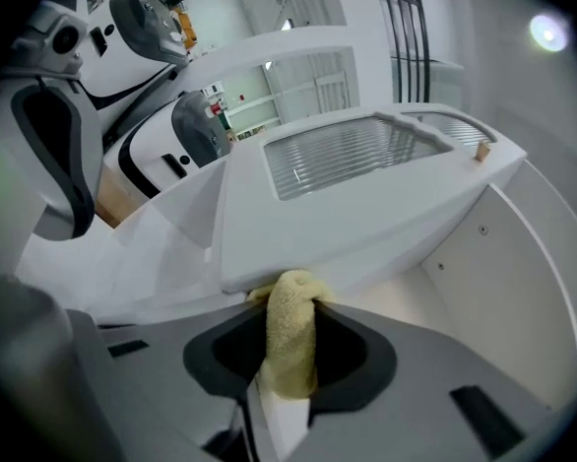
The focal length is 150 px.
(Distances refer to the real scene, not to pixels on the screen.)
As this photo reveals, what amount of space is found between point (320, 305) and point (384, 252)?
83mm

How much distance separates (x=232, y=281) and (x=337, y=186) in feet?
0.373

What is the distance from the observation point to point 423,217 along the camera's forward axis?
0.092 m

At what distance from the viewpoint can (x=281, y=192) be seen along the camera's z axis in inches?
5.78

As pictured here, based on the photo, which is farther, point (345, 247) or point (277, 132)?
point (277, 132)

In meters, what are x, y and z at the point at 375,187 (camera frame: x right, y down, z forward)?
(0.074, -0.037, 0.112)

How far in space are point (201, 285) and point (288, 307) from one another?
80mm

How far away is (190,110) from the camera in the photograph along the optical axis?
52.9cm

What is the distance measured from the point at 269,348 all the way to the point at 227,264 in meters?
0.066

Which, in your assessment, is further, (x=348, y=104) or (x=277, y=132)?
(x=348, y=104)

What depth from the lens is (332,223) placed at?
0.104m

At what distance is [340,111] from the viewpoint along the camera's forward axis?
0.838 feet

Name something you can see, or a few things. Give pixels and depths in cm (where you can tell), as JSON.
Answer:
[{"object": "yellow cloth", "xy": [291, 337], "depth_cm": 8.0}, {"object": "frosted-glass cabinet door", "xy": [357, 152]}, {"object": "white shelf", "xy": [411, 288], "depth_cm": 25.5}]

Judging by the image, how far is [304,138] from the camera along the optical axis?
224mm

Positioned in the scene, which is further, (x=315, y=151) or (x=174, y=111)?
(x=174, y=111)

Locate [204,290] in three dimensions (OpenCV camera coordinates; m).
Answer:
(-0.070, 0.049, 0.110)

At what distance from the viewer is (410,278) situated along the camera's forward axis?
267mm

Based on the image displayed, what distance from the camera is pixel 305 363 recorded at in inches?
3.11
